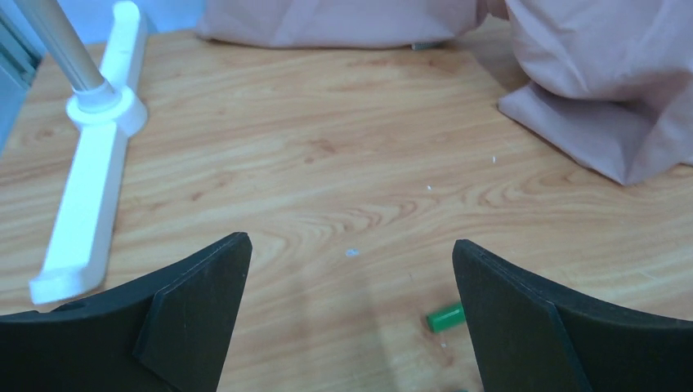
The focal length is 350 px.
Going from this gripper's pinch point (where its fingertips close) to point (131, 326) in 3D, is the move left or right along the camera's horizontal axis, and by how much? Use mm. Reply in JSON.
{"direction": "left", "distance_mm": 44}

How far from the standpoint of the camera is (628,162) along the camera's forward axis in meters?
0.268

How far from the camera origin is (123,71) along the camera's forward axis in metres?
0.353

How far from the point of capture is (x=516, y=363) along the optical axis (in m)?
0.092

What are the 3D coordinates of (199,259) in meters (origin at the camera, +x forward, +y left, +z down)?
(0.110, 0.048, 0.019)

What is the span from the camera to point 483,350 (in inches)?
4.56

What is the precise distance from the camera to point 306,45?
391 millimetres

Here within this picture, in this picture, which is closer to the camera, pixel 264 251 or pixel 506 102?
pixel 264 251

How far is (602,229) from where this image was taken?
0.253 metres

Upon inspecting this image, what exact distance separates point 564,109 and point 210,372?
1.048ft

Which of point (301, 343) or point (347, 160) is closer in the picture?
point (301, 343)

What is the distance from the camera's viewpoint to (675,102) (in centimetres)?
21.7

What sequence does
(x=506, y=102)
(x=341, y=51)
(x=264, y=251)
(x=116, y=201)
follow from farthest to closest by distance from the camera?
(x=341, y=51) > (x=506, y=102) > (x=116, y=201) > (x=264, y=251)

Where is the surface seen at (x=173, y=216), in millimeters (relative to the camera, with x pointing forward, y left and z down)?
(274, 140, 13)

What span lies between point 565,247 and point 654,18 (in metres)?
0.157

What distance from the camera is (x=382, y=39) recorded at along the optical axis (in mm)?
380

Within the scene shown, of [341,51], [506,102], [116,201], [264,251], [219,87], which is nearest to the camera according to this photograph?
[264,251]

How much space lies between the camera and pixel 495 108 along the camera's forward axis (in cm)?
33.1

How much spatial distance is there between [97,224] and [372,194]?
0.202 metres

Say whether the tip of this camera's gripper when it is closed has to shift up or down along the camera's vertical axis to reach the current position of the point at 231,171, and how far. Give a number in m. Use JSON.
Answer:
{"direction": "up", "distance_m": 0.043}

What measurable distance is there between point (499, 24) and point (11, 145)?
0.523 meters

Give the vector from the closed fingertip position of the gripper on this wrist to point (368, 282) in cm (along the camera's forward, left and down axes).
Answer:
(8.9, -1.1, 3.7)

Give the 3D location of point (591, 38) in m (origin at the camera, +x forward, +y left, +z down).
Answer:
(0.264, -0.181, -0.122)

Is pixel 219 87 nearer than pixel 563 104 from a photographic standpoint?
No

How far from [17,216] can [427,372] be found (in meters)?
0.333

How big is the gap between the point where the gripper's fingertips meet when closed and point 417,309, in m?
0.102

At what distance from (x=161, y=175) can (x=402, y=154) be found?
20.6 centimetres
